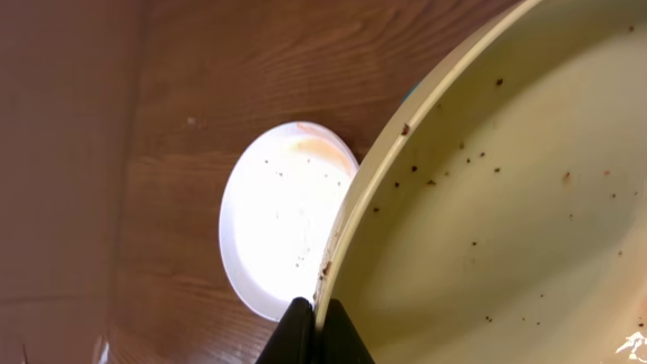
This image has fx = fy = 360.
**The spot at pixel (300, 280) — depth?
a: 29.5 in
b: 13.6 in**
b

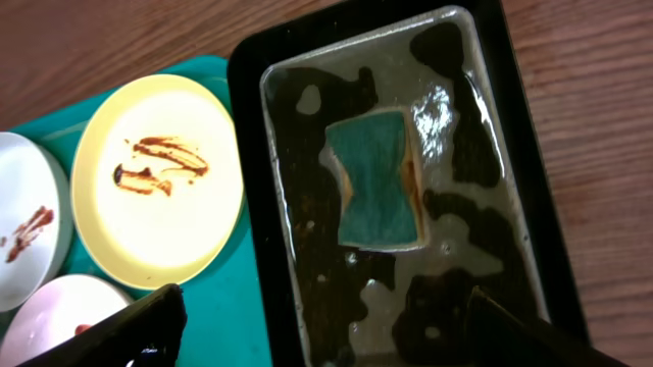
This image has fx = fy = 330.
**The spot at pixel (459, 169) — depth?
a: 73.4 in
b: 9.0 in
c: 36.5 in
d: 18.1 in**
b

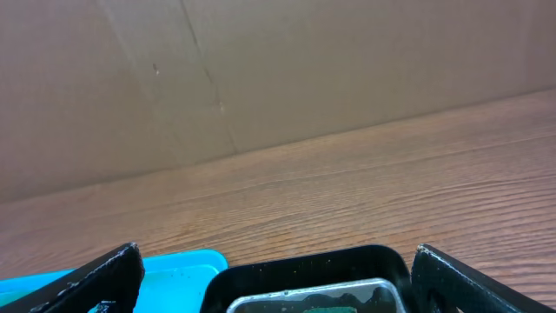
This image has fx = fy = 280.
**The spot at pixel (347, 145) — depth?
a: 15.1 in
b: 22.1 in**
b

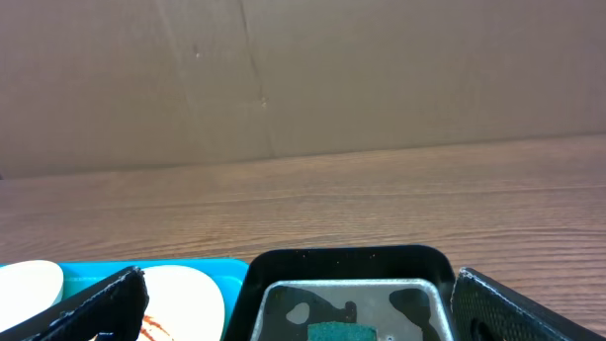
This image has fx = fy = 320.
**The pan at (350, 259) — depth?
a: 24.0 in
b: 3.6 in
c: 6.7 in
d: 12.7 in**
d

